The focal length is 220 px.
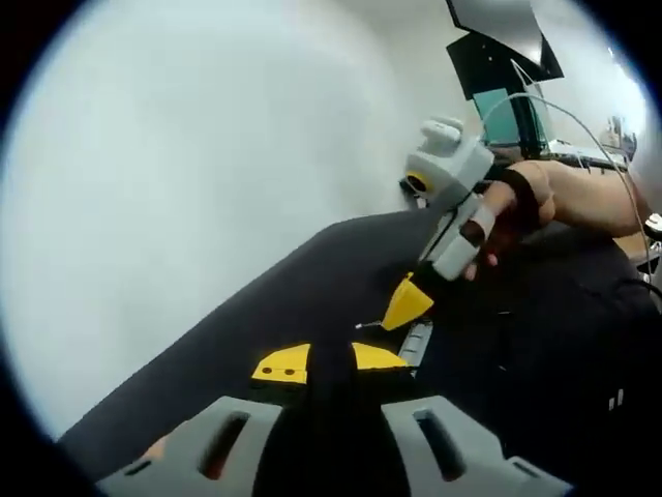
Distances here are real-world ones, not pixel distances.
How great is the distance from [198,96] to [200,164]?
18.4cm

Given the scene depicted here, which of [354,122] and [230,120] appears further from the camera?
[354,122]

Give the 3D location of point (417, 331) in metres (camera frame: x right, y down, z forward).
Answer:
(0.073, 0.074, 0.176)

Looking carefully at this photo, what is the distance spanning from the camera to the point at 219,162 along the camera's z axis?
1.344 feet

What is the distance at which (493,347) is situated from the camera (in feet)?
0.422

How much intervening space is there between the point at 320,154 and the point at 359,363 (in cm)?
70.3

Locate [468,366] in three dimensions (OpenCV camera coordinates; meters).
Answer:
(0.101, 0.089, 0.127)

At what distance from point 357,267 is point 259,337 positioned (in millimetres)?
189

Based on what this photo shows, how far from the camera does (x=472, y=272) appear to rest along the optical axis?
0.175 meters

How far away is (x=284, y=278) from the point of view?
0.425m

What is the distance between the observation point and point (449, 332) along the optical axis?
166mm

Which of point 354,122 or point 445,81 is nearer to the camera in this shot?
point 354,122

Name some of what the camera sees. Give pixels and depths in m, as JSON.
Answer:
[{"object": "black table", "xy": [300, 295], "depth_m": 0.335}]

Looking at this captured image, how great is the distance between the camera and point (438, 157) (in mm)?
151

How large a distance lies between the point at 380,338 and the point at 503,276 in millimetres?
158

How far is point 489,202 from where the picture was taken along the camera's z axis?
138 millimetres

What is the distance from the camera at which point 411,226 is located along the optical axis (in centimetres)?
45.6
